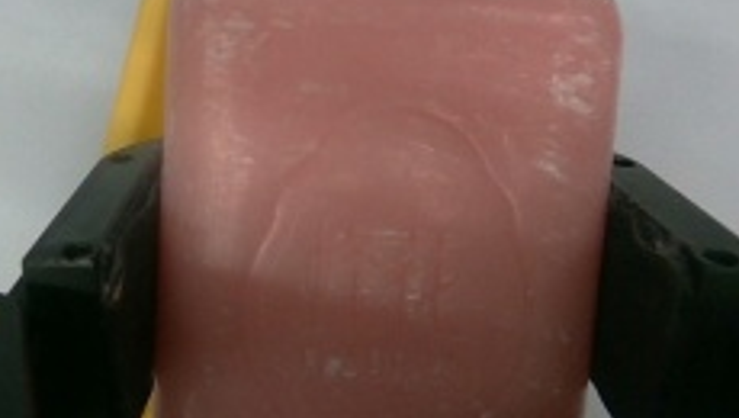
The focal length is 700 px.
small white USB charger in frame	no
pink soap bar (x, y)	(383, 258)
